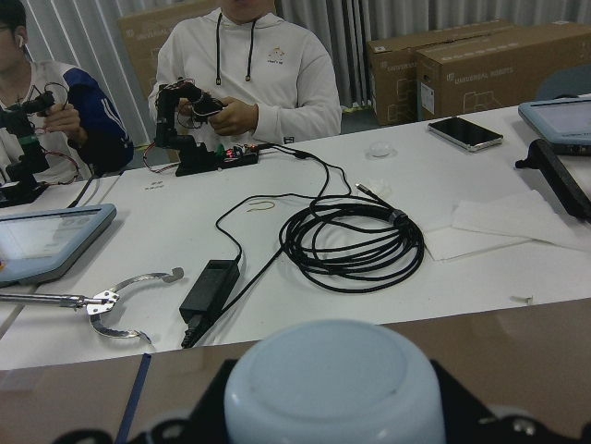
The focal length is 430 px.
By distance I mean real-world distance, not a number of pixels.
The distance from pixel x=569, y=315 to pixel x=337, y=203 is 41 cm.
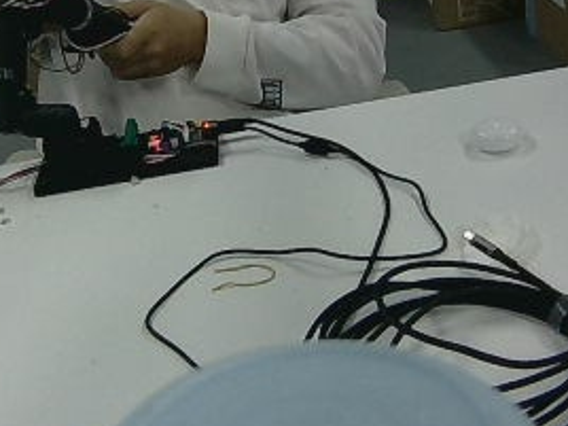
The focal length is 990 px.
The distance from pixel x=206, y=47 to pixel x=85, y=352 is 54 cm.
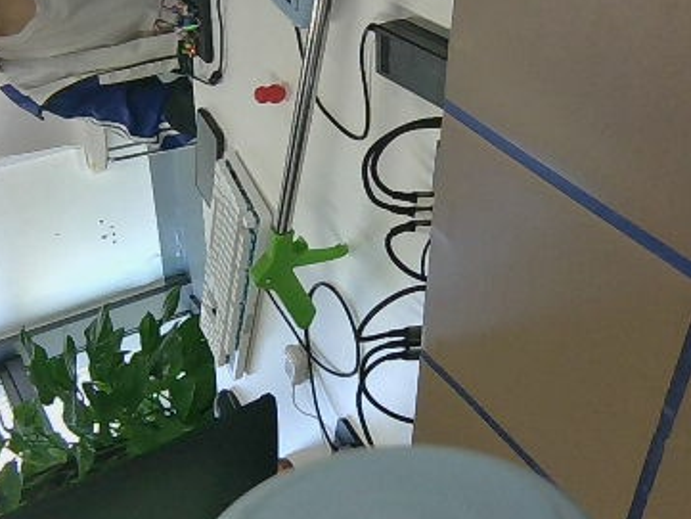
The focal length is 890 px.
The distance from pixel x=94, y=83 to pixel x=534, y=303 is 116 cm.
